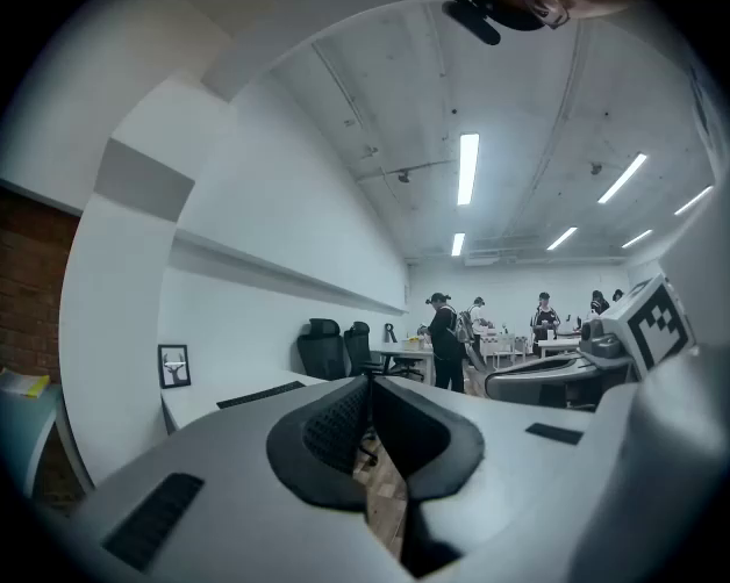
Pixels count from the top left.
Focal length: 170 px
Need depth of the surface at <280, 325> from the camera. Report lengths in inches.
That's 48.8 inches.
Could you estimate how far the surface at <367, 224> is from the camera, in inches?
It's about 99.8 inches away.
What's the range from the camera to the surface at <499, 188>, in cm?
Looks like 214.1 centimeters.
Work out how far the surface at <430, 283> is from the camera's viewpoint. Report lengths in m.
Close to 4.819 meters.
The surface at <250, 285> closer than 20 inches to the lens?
nope
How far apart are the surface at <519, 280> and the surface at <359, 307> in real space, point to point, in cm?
They're about 459.7 centimeters apart.
